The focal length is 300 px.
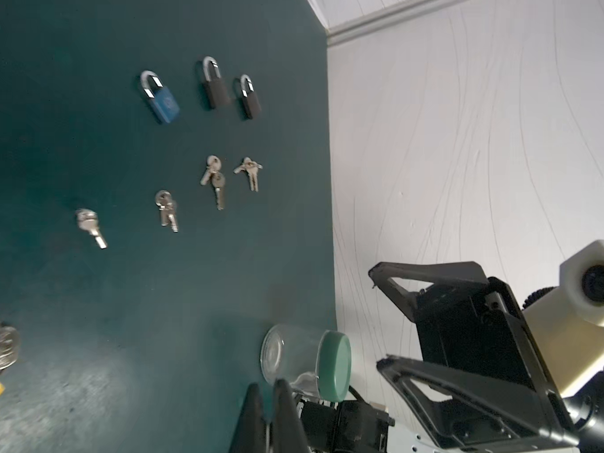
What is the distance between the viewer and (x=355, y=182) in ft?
2.62

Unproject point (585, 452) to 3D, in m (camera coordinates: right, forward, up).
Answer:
(0.210, 0.254, -0.160)

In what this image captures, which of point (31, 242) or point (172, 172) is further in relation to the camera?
point (172, 172)

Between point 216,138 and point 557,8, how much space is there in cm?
72.9

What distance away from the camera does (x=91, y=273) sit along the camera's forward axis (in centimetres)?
20.5

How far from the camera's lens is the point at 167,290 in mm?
272

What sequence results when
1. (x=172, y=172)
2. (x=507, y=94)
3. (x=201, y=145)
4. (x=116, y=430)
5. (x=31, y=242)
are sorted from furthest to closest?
(x=507, y=94) → (x=201, y=145) → (x=172, y=172) → (x=116, y=430) → (x=31, y=242)

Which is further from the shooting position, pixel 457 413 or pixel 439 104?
pixel 439 104

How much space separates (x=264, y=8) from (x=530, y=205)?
61.6 cm

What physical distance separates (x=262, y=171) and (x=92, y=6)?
266 millimetres

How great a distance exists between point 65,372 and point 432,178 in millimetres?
739

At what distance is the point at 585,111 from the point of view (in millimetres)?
641

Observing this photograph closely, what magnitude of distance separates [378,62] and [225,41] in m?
0.52

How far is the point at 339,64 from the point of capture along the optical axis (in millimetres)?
813

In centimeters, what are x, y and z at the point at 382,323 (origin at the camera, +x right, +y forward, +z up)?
(19.2, 77.4, -22.5)

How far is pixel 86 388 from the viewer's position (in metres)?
0.20

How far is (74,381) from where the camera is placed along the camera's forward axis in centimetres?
19.1

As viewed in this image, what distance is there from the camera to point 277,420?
78mm

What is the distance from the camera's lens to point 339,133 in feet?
2.67

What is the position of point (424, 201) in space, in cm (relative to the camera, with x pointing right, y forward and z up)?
(27.6, 73.9, 5.4)

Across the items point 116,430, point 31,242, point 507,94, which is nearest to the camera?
point 31,242

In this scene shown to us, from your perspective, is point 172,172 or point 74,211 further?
point 172,172

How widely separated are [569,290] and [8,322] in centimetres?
32.5
